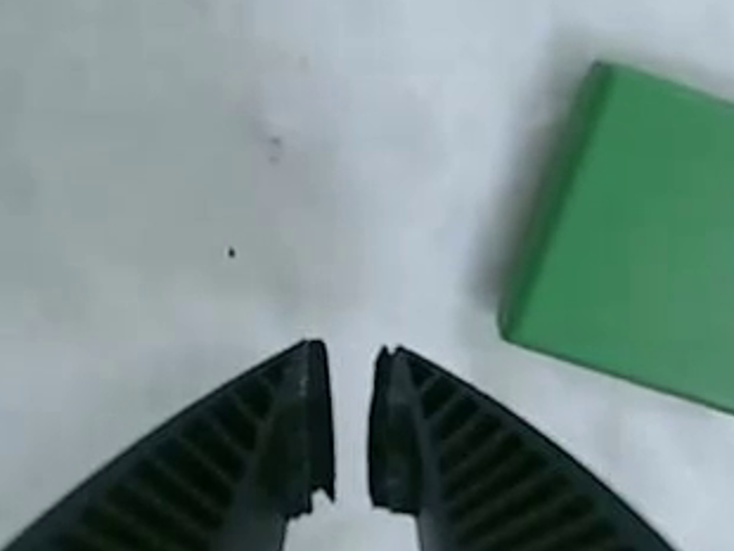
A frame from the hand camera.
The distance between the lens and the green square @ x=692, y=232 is 5.0 inches.
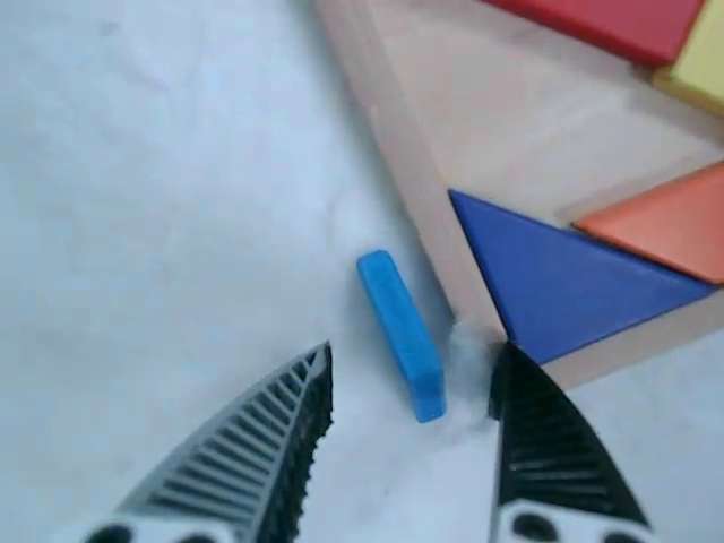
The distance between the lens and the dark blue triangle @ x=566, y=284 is 4.7 inches.
